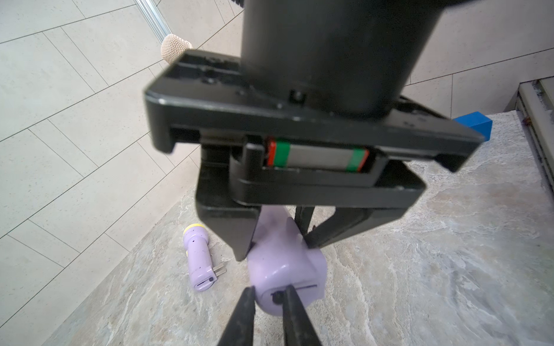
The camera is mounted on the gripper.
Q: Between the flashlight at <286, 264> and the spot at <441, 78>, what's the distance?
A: Around 44.2cm.
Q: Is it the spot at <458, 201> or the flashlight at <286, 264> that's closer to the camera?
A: The flashlight at <286, 264> is nearer.
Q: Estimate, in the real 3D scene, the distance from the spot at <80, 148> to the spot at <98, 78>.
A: The distance is about 17.0cm.
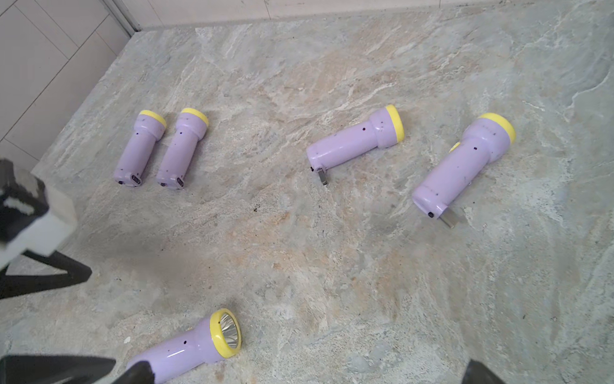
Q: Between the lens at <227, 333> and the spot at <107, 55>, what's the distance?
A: Around 77.8cm.
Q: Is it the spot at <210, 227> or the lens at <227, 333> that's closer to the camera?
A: The lens at <227, 333> is nearer.
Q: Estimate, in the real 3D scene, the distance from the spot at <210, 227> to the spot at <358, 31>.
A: The distance is about 39.9cm.
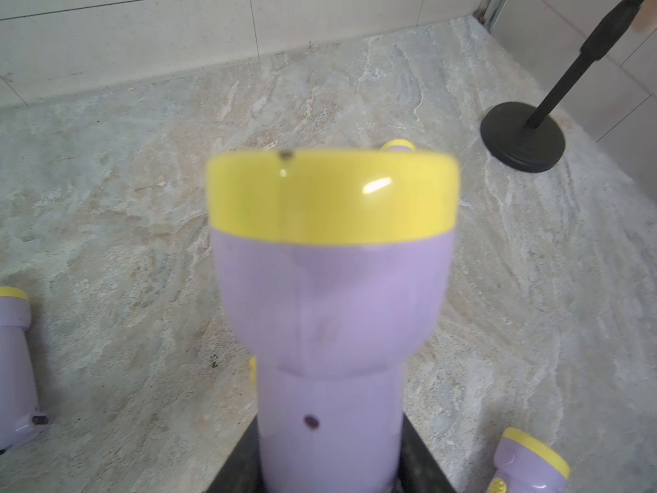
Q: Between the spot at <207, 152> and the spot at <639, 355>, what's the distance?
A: Around 52.5cm.
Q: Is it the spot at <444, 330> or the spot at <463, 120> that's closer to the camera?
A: The spot at <444, 330> is nearer.
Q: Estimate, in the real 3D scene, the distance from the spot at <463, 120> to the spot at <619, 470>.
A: The distance is about 40.2cm.
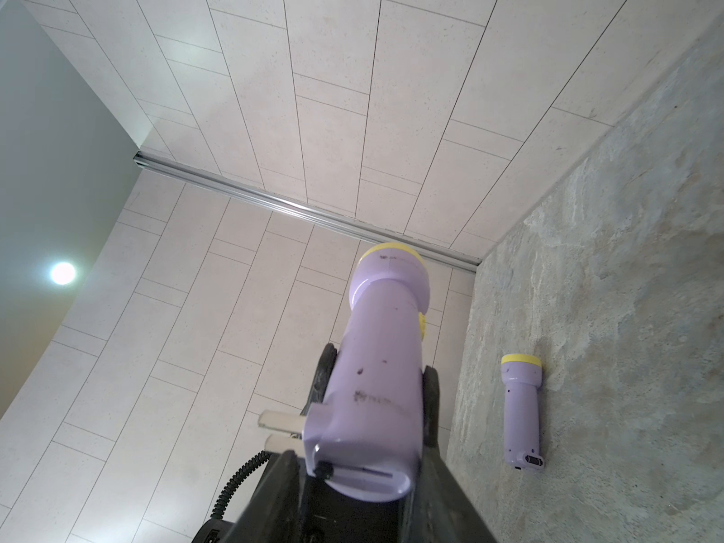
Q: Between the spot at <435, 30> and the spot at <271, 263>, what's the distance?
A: Around 57.4cm.
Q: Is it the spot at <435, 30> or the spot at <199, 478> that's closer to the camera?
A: The spot at <435, 30> is nearer.
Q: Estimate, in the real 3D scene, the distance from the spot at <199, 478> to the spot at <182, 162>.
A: The distance is about 72.5cm.
